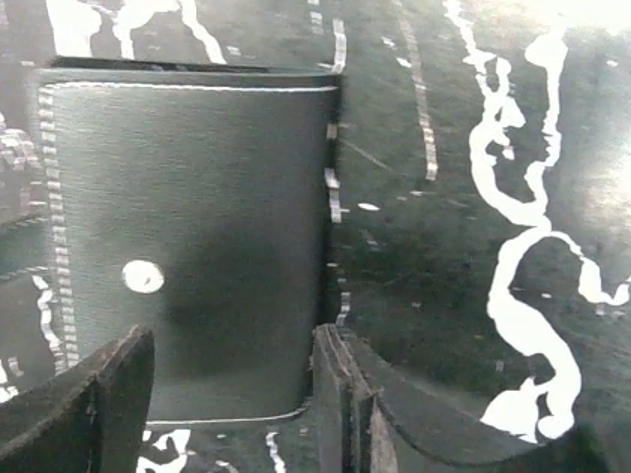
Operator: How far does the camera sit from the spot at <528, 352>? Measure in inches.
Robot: 6.5
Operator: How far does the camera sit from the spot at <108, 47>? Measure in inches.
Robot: 7.3
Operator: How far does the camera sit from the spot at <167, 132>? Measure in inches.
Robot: 5.6
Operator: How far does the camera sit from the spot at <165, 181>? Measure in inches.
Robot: 5.8
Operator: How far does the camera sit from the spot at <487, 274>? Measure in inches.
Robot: 6.4
